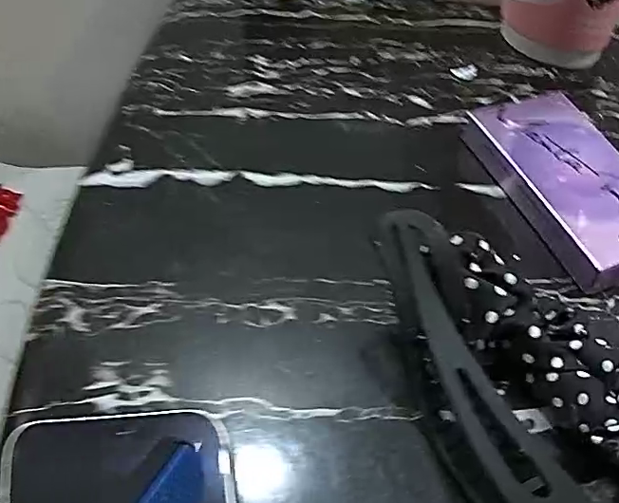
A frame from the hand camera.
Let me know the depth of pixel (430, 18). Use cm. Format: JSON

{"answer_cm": 30.7}

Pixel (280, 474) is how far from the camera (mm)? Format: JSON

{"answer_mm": 155}

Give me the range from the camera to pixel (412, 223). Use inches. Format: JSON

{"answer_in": 6.6}

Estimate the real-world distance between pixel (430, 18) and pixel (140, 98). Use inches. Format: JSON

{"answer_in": 6.5}

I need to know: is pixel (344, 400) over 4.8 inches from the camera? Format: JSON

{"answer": true}

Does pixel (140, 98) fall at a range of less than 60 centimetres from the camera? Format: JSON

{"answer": true}

